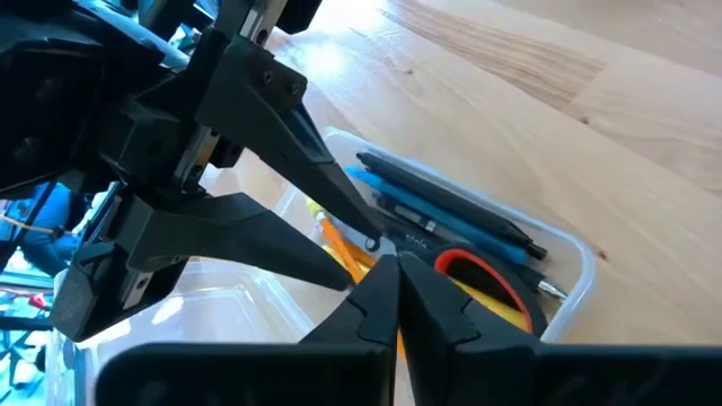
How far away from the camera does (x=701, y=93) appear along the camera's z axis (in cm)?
17.6

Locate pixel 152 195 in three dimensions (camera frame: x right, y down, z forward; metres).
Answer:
(-0.083, -0.004, 0.142)

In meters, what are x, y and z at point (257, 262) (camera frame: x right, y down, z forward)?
(-0.044, 0.023, 0.152)

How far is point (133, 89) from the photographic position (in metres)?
0.128

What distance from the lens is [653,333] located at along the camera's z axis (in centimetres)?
15.7

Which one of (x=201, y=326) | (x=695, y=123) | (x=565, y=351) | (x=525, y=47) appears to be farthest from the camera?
(x=201, y=326)

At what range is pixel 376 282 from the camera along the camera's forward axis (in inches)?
3.27

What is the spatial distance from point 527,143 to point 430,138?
2.81 inches

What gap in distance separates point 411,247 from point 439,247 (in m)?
0.022

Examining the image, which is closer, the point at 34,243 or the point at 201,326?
the point at 201,326

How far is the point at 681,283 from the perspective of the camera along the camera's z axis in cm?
15.7

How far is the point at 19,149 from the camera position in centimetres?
10.2

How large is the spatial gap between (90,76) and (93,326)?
0.100 m

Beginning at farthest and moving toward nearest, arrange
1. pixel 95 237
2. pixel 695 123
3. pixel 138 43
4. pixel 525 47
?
pixel 525 47 → pixel 695 123 → pixel 95 237 → pixel 138 43

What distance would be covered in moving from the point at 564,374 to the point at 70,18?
14.1 centimetres

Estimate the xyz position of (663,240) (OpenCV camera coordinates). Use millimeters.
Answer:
(138, 15, 166)

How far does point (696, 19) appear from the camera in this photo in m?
0.188

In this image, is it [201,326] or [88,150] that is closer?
[88,150]

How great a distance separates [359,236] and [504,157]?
0.365 ft

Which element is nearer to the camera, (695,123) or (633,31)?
(695,123)

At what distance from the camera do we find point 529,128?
0.226 meters

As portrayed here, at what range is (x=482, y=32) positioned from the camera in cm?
27.5
